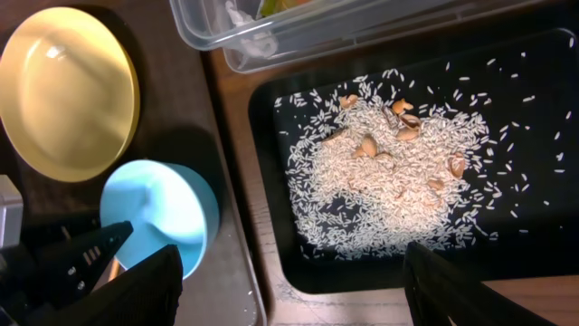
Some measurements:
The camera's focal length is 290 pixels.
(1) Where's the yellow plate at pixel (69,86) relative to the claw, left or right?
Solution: left
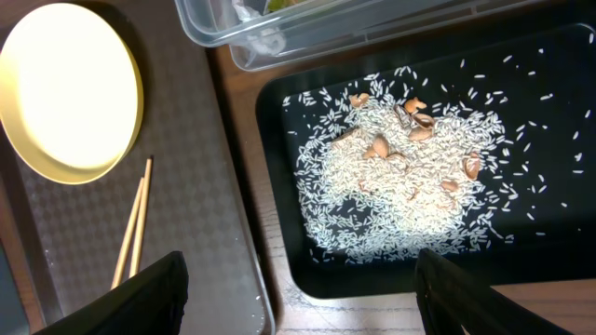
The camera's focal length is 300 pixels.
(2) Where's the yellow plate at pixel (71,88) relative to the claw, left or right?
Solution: left
